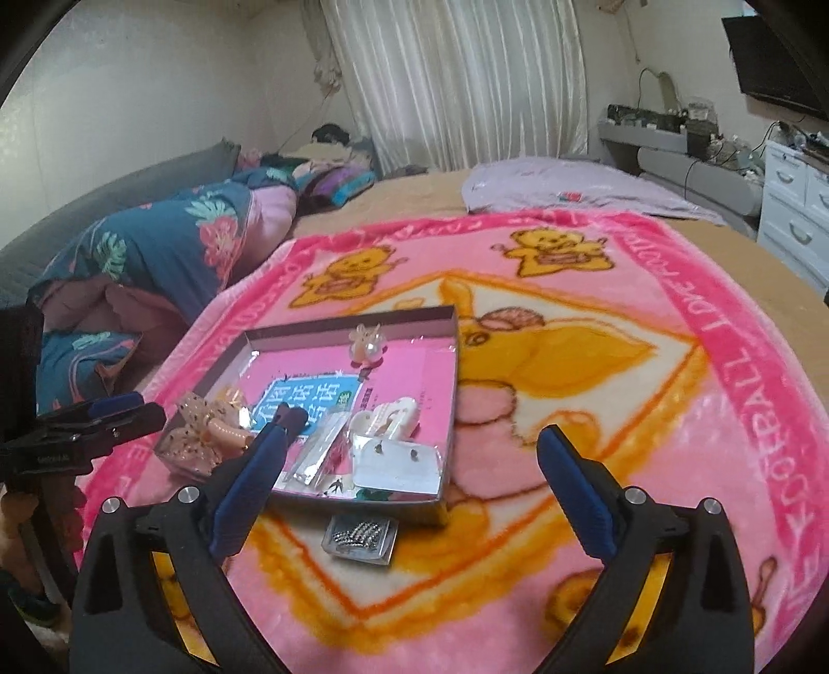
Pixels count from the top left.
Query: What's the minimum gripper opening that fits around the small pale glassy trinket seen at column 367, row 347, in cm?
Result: approx. 3.9 cm
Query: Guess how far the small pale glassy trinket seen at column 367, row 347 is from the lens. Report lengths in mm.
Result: approx. 339 mm
